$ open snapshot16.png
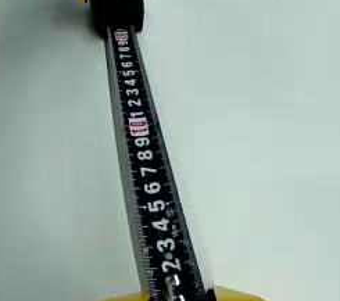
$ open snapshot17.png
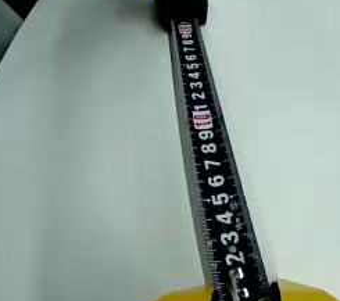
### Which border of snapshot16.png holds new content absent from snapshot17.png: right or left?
right

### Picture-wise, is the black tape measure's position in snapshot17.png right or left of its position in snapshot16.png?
right

